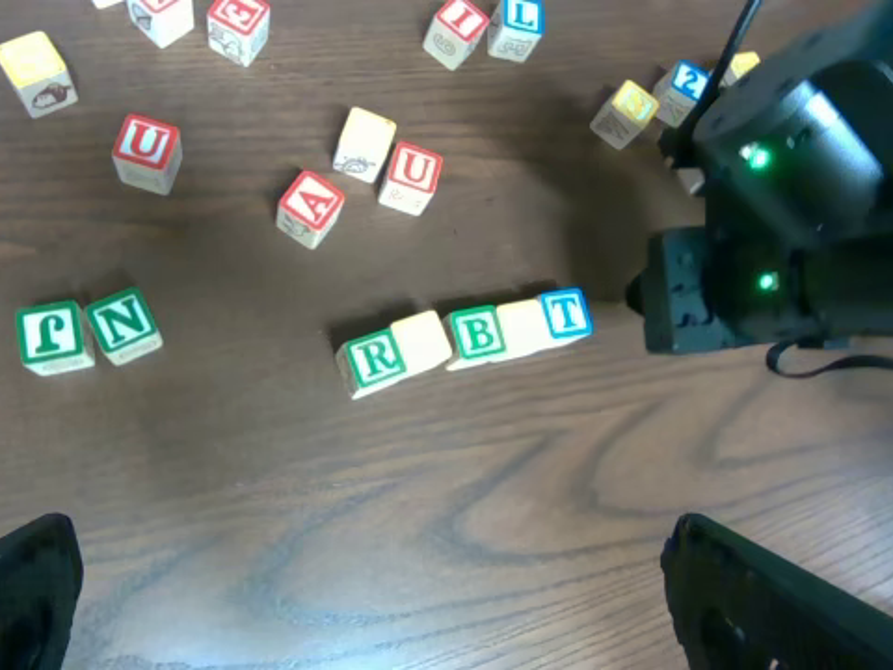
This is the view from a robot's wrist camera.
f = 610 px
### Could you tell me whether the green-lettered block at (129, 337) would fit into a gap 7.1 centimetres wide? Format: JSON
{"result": true}

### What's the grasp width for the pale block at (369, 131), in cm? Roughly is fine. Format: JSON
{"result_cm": 3}

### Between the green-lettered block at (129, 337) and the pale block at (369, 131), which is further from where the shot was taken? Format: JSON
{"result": "pale block"}

